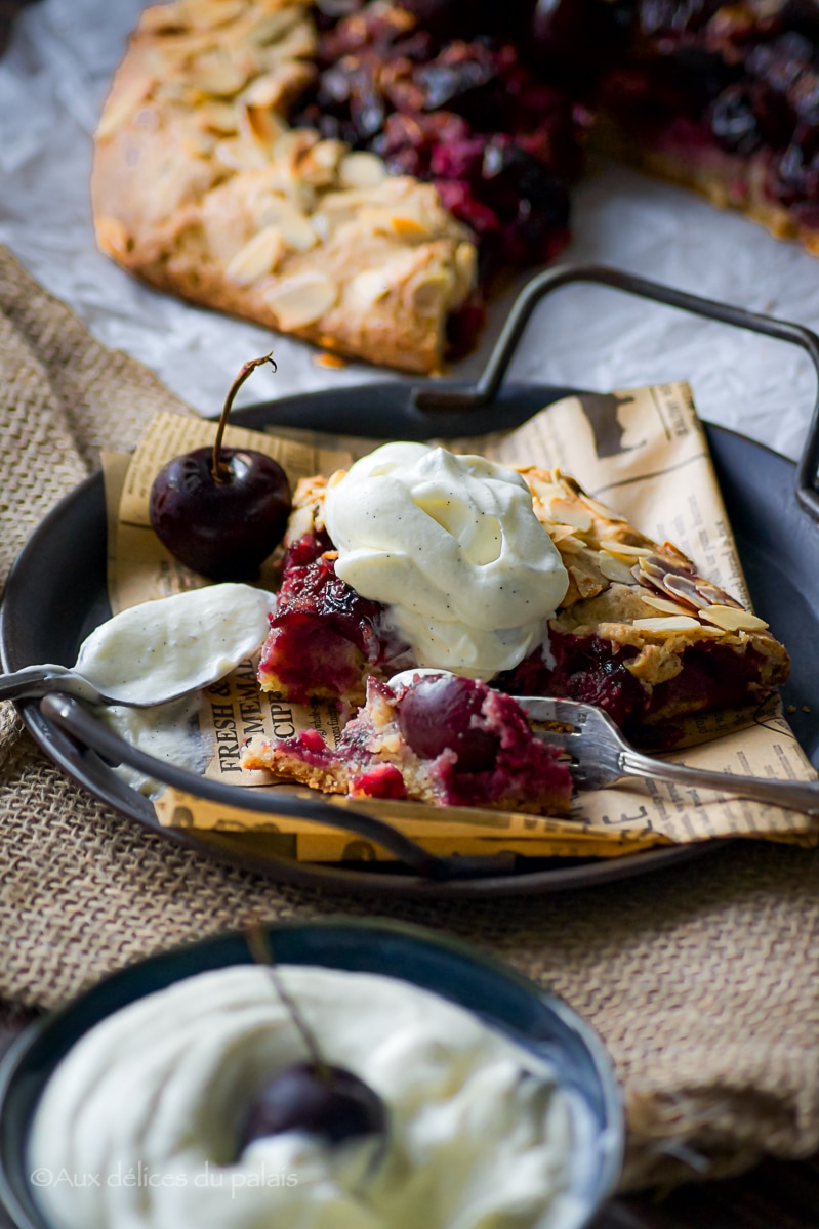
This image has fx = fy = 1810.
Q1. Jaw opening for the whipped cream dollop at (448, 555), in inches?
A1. 1.8 inches

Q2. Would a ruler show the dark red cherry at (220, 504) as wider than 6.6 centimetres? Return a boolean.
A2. false

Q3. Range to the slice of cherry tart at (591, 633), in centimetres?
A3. 33.2 centimetres

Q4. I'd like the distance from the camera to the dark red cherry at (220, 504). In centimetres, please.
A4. 35.5 centimetres

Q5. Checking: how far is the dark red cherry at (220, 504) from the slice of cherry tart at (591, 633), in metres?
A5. 0.078 metres

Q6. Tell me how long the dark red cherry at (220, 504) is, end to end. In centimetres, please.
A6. 4.4 centimetres

